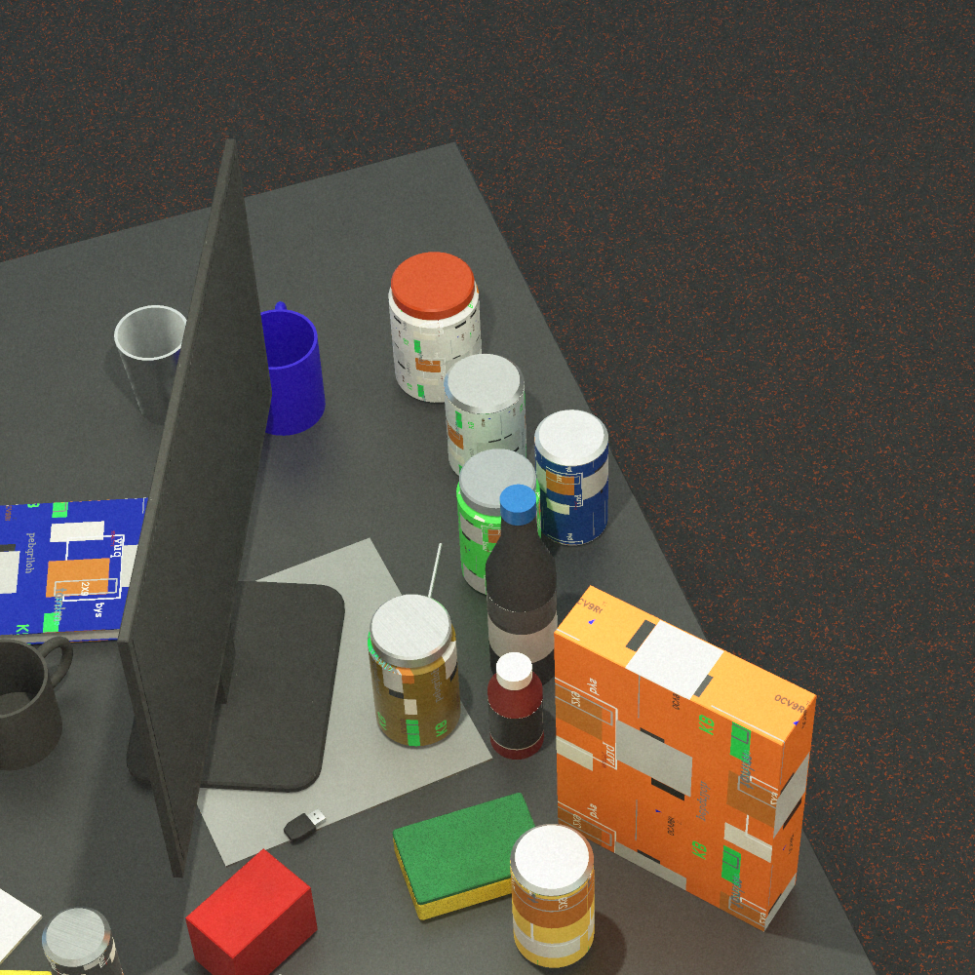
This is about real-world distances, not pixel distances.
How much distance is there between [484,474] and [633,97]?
78.73 inches

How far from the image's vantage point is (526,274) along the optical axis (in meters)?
3.945

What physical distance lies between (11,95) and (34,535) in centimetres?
197.8

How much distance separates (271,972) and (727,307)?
1.944m

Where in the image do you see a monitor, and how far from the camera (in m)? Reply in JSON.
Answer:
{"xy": [200, 565], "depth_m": 2.091}

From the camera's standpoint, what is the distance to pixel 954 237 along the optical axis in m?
3.966

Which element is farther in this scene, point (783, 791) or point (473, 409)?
point (473, 409)

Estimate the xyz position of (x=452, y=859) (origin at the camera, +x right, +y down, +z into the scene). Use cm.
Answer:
(-2.9, 30.8, 216.7)

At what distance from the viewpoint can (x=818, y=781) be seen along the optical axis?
132.09 inches

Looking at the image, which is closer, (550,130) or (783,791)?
(783,791)

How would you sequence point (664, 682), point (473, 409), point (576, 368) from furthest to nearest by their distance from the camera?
point (576, 368), point (473, 409), point (664, 682)

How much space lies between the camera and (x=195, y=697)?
6.878ft

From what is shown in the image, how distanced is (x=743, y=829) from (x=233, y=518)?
1.684 feet

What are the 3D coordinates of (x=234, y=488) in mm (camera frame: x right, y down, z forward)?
(-215, 1, 2230)

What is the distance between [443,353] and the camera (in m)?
2.469

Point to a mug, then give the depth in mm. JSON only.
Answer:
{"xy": [292, 371], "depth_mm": 2445}

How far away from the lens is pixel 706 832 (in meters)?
2.090

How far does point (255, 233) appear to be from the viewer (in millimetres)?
2684

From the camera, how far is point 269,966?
213.2 cm
